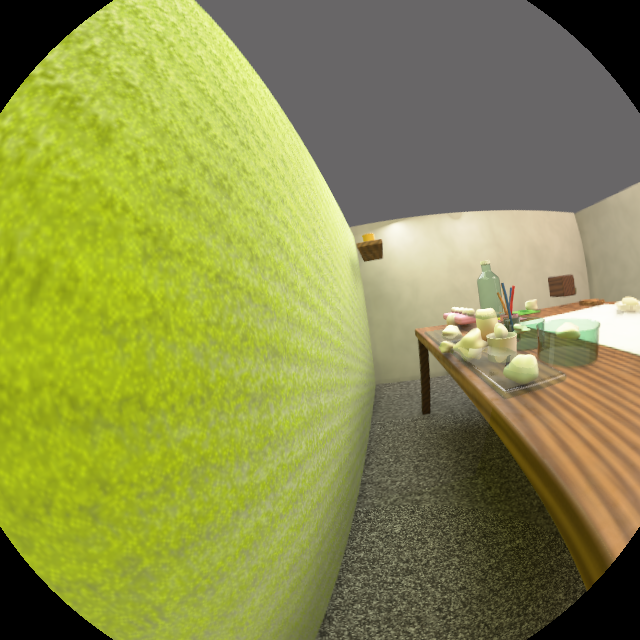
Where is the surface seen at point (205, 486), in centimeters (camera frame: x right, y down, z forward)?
(-12.4, 18.1, 18.1)

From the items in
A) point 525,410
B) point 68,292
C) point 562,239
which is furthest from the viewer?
point 562,239

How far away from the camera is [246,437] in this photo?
0.274 m

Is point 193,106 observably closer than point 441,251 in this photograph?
Yes

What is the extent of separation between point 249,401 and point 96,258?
0.258m

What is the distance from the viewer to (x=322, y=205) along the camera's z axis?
3.269 ft

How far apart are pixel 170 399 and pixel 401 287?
2557 mm

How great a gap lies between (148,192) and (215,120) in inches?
8.90

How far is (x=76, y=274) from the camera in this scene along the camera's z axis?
3.83 inches

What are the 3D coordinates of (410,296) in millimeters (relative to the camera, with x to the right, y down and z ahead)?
(1020, -265, 2440)

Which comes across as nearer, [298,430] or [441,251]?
[298,430]

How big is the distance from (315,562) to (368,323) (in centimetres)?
238.6

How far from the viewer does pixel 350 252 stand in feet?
5.982

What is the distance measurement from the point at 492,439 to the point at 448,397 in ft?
2.604

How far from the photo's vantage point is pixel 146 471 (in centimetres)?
12.5

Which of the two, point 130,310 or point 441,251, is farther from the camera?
point 441,251

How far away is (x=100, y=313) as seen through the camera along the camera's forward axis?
0.119 meters

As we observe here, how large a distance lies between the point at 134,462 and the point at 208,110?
0.476m

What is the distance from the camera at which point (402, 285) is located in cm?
245.5

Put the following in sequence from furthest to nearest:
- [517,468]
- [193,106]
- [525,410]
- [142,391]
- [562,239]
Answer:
[562,239]
[517,468]
[525,410]
[193,106]
[142,391]

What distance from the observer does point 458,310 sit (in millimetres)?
1402

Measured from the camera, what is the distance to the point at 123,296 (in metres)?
0.141

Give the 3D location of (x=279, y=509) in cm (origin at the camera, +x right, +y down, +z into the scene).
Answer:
(-7.0, 32.7, 29.7)
